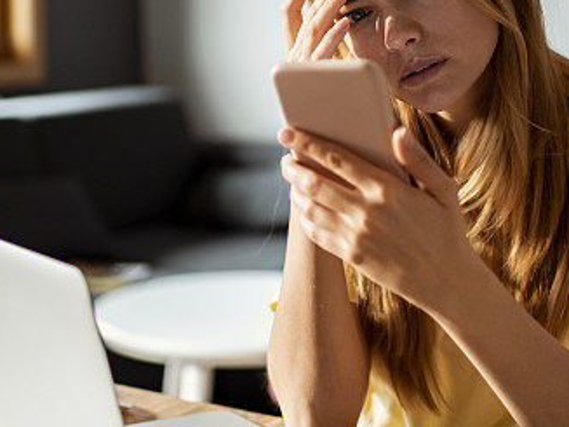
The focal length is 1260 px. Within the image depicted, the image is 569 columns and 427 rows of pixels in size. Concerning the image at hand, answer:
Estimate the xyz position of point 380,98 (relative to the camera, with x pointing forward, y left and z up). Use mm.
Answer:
(888, -68, 81)

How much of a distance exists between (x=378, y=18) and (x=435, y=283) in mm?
351

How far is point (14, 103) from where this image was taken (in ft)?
13.5

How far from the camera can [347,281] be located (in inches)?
52.9

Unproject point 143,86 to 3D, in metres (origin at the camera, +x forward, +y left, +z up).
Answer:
(4.99, 0.55, 0.50)

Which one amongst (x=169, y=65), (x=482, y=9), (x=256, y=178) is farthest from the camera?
(x=169, y=65)

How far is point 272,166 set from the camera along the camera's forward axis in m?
4.29

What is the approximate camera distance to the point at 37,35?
4.44 metres

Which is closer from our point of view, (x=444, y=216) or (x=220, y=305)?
(x=444, y=216)

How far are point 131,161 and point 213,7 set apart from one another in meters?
0.84

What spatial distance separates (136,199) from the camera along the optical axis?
424 centimetres

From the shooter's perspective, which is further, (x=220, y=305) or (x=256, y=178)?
(x=256, y=178)

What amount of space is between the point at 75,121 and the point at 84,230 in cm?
51

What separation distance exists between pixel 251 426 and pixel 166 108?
10.8 feet

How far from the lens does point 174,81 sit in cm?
492

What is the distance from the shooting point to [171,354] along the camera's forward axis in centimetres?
235

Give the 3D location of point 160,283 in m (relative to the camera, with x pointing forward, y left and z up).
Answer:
(2.84, 0.27, -0.15)

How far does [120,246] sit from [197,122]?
1107mm

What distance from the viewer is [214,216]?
4201 millimetres

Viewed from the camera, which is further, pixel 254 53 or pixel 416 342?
pixel 254 53

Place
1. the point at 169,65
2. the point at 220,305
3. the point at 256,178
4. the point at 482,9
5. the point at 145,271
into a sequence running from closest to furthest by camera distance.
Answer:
1. the point at 482,9
2. the point at 220,305
3. the point at 145,271
4. the point at 256,178
5. the point at 169,65

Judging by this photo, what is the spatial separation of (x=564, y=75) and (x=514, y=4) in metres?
0.13

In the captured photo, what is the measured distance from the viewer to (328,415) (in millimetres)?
1212
